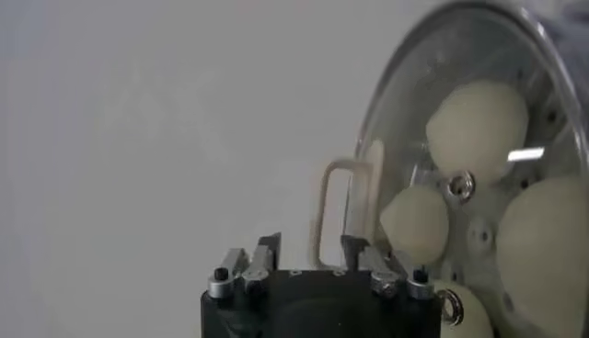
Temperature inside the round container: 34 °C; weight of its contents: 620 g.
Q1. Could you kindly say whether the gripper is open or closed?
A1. It is open.

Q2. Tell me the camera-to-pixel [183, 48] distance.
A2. approx. 504 millimeters

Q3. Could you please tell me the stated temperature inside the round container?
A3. 34 °C

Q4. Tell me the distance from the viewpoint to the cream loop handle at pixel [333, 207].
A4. approx. 523 millimeters

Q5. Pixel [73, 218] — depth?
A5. approx. 466 millimeters

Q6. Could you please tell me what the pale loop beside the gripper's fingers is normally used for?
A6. It is a handle, normally used for gripping and lifting or moving the thing it is attached to.

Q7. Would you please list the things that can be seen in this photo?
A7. A black and silver gripper, a cream loop handle, a round clear-fronted container with holes inside, several pale rounded items and a plain grey-white background.

